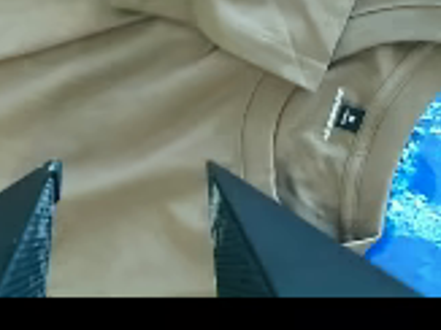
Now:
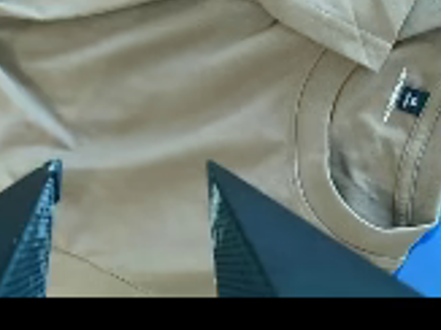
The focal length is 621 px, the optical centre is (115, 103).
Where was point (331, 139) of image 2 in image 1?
[276, 159]
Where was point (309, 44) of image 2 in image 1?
[250, 68]
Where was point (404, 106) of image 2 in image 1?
[342, 124]
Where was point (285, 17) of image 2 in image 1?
[225, 43]
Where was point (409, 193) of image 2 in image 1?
[353, 208]
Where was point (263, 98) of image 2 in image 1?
[209, 123]
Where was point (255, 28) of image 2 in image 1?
[197, 55]
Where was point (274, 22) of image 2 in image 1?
[214, 48]
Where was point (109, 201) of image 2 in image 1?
[63, 233]
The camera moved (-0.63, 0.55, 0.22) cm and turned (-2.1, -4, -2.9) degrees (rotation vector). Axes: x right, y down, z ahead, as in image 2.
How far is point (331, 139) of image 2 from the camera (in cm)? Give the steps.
In image 1: (276, 159)
Lens distortion: small
With the camera's turn undone = (276, 159) rotated by (2.1, 4, 2.9) degrees = (320, 146)
Parallax in x = 320 - 331 = -11 px
Pixels from centre = 320 - 115 = 205 px
Depth = (focal length · move right - pixels from centre · move ahead) / parallax = (621 · (-0.63) - 205 · 0.22) / (-11) = (-391.23 - 45.1) / (-11) = -436.33 / (-11) = 39.7 cm
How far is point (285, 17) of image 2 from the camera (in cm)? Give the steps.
In image 1: (225, 43)
Lens distortion: small
With the camera's turn undone = (225, 43) rotated by (2.1, 4, 2.9) degrees = (274, 26)
Parallax in x = 274 - 285 = -11 px
Pixels from centre = 274 - 115 = 159 px
Depth = (focal length · move right - pixels from centre · move ahead) / parallax = (621 · (-0.63) - 159 · 0.22) / (-11) = (-391.23 - 34.98) / (-11) = -426.21 / (-11) = 38.7 cm
